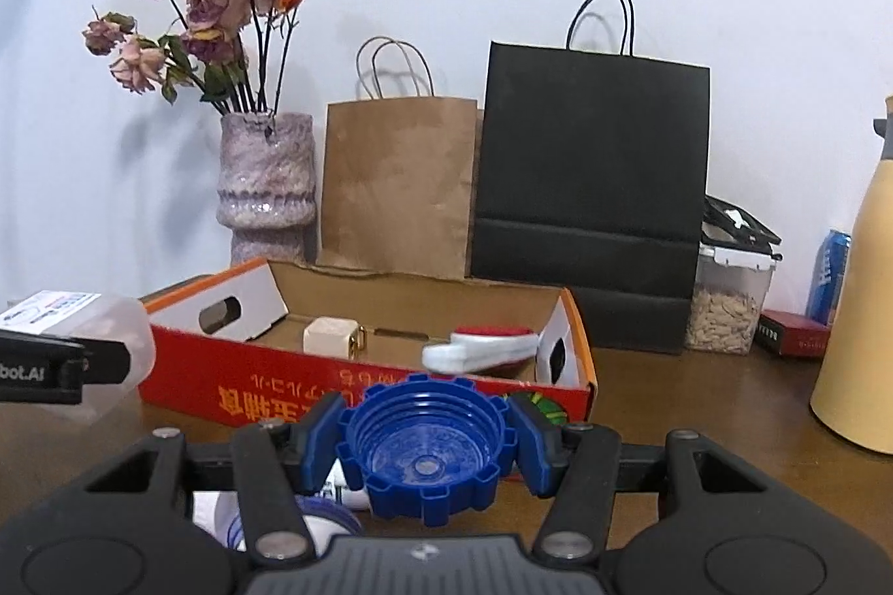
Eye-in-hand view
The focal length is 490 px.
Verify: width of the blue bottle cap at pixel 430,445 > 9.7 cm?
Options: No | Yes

No

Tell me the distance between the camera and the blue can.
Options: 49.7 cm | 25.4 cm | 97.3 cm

49.7 cm

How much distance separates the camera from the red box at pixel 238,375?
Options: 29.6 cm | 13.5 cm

29.6 cm

